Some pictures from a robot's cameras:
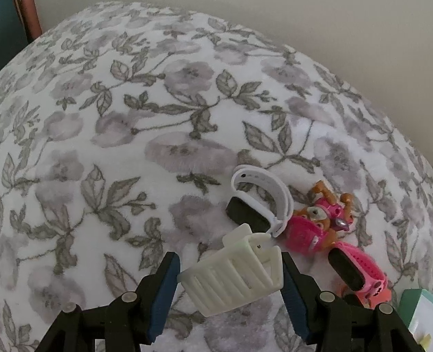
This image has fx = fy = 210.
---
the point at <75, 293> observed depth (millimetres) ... 130
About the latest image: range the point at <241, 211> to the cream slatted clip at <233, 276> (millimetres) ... 71
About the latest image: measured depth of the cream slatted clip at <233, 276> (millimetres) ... 90
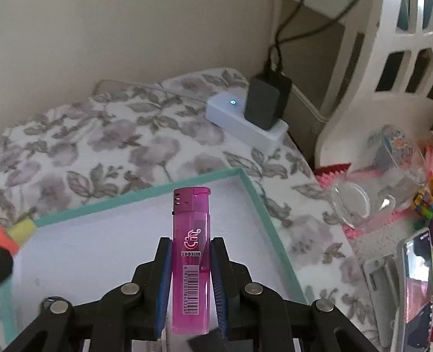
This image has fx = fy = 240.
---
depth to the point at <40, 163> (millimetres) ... 282
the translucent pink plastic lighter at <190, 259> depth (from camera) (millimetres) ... 115
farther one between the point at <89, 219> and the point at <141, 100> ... point at <141, 100>
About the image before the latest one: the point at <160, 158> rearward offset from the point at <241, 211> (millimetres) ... 25
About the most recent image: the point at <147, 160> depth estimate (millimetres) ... 294
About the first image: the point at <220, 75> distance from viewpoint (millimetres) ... 249
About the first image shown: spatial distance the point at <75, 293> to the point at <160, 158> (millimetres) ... 143
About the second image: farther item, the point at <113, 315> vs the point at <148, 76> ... point at <148, 76>
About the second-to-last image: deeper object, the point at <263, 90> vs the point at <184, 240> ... point at <263, 90>
